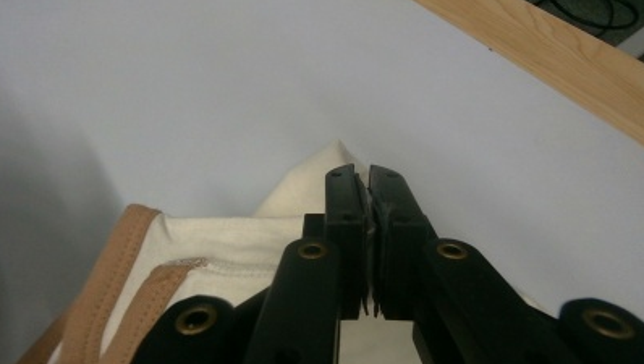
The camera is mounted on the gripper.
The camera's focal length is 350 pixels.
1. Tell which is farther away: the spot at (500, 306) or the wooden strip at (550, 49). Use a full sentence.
Between the spot at (500, 306) and the wooden strip at (550, 49), the one lying at greater depth is the wooden strip at (550, 49).
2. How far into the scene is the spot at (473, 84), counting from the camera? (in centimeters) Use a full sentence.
The spot at (473, 84) is at a depth of 23.1 cm.
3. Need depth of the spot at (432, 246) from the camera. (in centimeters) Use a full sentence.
In this image, the depth of the spot at (432, 246) is roughly 7.5 cm.
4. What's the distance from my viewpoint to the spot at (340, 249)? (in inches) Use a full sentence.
The distance between the lens and the spot at (340, 249) is 3.2 in.
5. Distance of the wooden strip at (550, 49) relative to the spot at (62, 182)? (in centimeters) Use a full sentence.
distance from the spot at (62, 182) to the wooden strip at (550, 49) is roughly 36.0 cm
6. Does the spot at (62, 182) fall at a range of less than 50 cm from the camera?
Yes.
